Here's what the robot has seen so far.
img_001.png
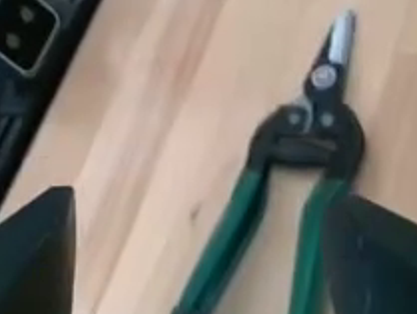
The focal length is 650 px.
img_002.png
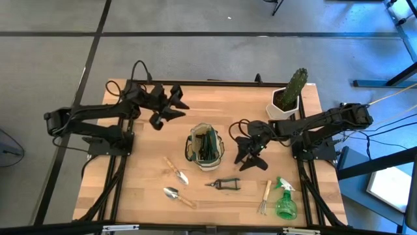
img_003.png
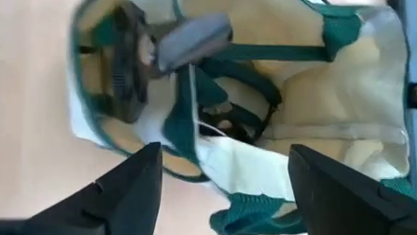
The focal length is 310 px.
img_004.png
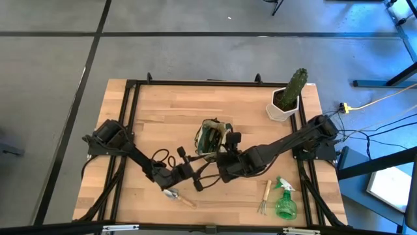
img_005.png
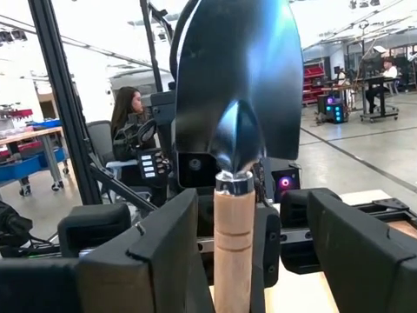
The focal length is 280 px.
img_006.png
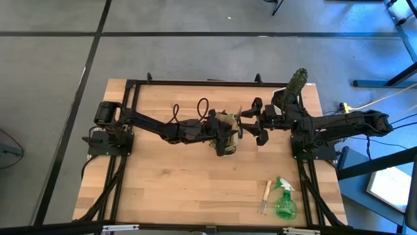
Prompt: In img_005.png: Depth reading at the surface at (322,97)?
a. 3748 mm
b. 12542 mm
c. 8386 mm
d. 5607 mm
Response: d

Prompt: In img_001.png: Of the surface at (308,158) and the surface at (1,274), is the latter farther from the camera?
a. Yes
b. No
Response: b

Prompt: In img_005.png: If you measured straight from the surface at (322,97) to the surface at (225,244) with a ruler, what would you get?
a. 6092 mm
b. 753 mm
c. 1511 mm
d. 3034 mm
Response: a

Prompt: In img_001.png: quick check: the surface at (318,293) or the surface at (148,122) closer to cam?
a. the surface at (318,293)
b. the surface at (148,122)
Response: a

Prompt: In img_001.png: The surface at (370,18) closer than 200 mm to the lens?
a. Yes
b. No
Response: b

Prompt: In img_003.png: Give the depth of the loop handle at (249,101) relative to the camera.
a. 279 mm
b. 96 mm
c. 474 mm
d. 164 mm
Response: a

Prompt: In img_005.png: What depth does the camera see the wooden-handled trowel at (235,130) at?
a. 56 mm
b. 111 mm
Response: b

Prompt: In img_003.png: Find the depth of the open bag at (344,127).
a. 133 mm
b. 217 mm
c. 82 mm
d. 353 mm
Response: b

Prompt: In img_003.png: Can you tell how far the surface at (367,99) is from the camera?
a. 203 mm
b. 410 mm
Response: a

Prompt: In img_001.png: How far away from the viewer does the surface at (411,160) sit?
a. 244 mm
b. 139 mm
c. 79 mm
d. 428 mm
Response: a

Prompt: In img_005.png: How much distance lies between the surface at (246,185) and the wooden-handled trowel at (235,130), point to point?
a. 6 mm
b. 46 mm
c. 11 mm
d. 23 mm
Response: d

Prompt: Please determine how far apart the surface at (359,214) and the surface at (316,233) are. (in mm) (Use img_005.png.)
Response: 19 mm

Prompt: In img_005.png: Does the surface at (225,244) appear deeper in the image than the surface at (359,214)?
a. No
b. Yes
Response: b

